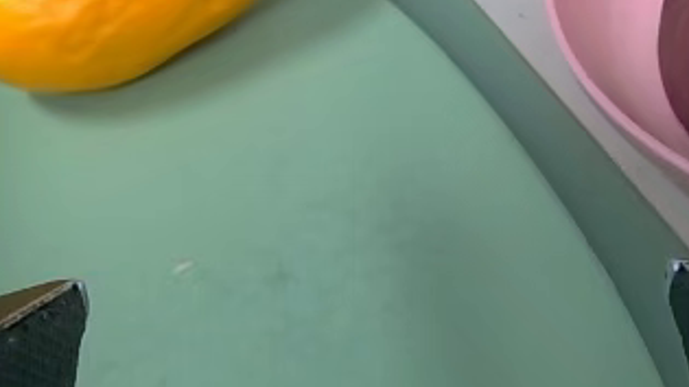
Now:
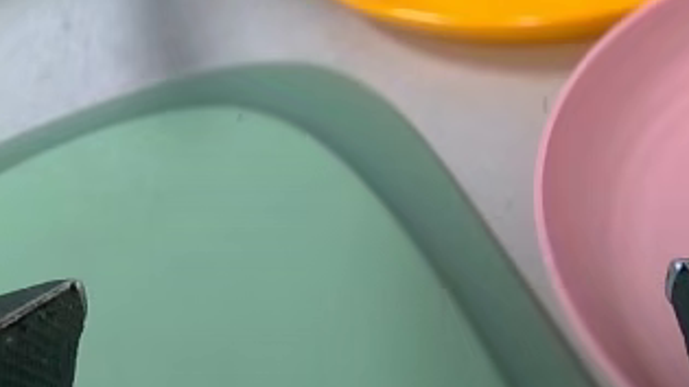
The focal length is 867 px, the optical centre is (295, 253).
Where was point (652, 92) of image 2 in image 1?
out of view
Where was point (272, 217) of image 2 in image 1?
[307, 34]
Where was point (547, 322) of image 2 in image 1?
[559, 100]
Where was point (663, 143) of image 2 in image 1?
out of view
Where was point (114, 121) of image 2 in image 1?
out of view
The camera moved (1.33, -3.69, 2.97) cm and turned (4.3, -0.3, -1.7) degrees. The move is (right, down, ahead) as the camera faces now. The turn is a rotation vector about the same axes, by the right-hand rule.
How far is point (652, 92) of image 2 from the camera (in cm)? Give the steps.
Same point in image 1: out of view, so can't triangulate
Depth ≈ 22.8 cm
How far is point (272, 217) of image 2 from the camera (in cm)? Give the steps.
Same point in image 1: (307, 34)
Lens distortion: small
Corrected for the turn = (307, 34) rotated by (-4.3, 0.3, 1.7) degrees = (317, 103)
Disparity in y = 103 - 217 = -114 px
Pixels from centre = 103 - 253 = -150 px
Depth = (focal length × move down - pixels from centre × move ahead) / disparity = (867 × (-3.69) - (-150) × 2.97) / (-114) = (-3199.23 - (-445.5)) / (-114) = -2753.73 / (-114) = 24.2 cm
